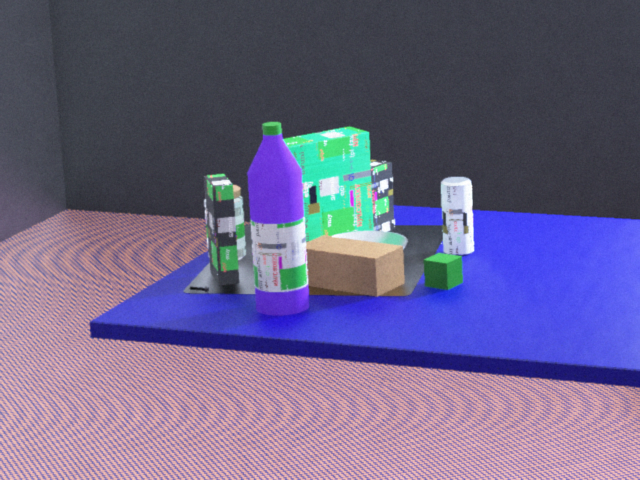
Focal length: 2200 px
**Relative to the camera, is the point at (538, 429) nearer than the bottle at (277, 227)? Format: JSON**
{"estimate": false}

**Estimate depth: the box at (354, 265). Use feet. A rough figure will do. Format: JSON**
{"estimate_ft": 12}

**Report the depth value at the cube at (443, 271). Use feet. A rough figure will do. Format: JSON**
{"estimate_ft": 12}

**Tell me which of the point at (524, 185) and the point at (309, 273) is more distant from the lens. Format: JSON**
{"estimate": "point at (524, 185)"}

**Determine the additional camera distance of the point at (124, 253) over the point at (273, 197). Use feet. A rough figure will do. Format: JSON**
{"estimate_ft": 13}

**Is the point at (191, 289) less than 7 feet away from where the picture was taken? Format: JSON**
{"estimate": false}

